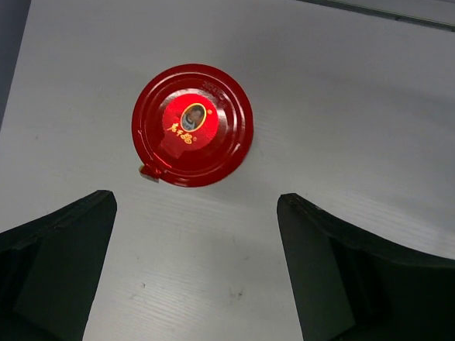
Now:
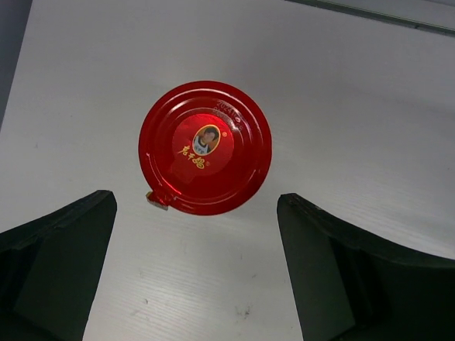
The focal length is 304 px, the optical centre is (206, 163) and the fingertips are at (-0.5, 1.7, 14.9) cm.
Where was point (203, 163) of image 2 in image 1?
[191, 139]
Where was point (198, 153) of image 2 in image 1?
[185, 129]
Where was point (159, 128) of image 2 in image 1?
[150, 107]
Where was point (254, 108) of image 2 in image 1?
[238, 89]
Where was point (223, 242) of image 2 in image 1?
[216, 226]
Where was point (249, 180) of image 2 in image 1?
[233, 154]
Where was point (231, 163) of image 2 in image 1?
[216, 138]
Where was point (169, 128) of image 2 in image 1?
[159, 106]
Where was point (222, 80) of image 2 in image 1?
[209, 63]
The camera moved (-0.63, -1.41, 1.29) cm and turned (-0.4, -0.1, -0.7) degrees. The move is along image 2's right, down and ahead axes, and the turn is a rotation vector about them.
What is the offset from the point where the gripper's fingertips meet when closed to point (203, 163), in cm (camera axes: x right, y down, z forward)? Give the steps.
Same point in image 1: (191, 139)
Lens distortion: small
Without the rotation = (191, 139) rotated by (0.4, 0.1, 0.7) degrees = (192, 137)
Parallax in y = 137 − 163 = -26 px
Pixels from centre = 137 − 163 = -26 px
Depth = (focal length × move down − pixels from centre × move ahead) / parallax = (304 × (-1.41) − (-26) × 1.29) / (-26) = (-428.64 − (-33.54)) / (-26) = -395.1 / (-26) = 15.2 cm
Right of the camera = (x − centre x) × depth / focal length = (203 − 206) × 15.2 / 304 = -0.1 cm
Down from the camera = (y − centre y) × depth / focal length = (163 − 163) × 15.2 / 304 = 0.0 cm
From the fingertips = (right, down, depth) − fingertips = (-0.1, 0.0, 15.2) − (-0.5, 1.7, 14.9) = (0.4, -1.7, 0.3) cm
Is that point where the fingertips would close? maybe
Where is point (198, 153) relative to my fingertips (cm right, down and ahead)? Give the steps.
Same point in image 1: (185, 129)
Lens distortion: small
Without the rotation = (185, 129) rotated by (0.4, 0.1, 0.7) degrees = (186, 127)
Parallax in y = 127 − 153 = -26 px
Pixels from centre = 127 − 163 = -36 px
Depth = (focal length × move down − pixels from centre × move ahead) / parallax = (304 × (-1.41) − (-36) × 1.29) / (-26) = (-428.64 − (-46.44)) / (-26) = -382.2 / (-26) = 14.7 cm
Right of the camera = (x − centre x) × depth / focal length = (198 − 206) × 14.7 / 304 = -0.4 cm
Down from the camera = (y − centre y) × depth / focal length = (153 − 163) × 14.7 / 304 = -0.5 cm
From the fingertips = (right, down, depth) − fingertips = (-0.4, -0.5, 14.7) − (-0.5, 1.7, 14.9) = (0.1, -2.2, -0.2) cm
Is that point where the fingertips would close? no
